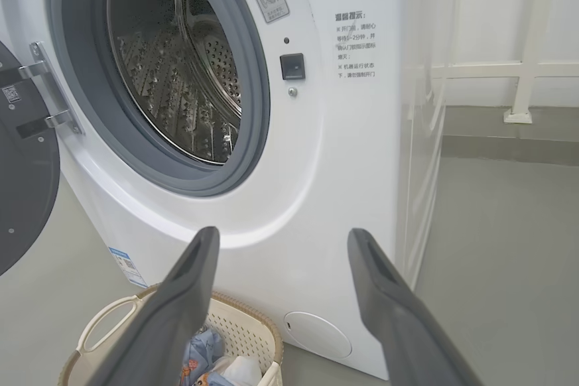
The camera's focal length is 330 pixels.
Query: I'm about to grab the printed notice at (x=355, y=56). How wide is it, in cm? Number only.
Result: 3.0
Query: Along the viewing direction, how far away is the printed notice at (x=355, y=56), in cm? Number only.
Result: 24.6
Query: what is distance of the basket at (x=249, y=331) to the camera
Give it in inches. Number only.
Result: 20.1
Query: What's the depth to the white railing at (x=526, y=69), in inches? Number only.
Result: 35.7
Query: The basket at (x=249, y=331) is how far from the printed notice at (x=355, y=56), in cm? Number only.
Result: 41.7
